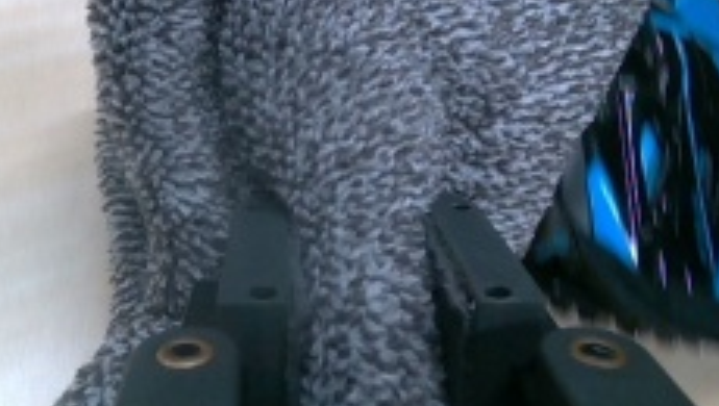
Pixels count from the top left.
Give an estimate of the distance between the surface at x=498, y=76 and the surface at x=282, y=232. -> 3.8 cm
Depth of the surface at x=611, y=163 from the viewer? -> 17.0 cm
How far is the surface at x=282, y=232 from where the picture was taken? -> 7.8 cm
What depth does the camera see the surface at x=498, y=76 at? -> 9.4 cm
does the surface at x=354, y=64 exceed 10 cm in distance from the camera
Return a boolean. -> false
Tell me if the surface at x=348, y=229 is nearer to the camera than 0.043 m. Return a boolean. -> false
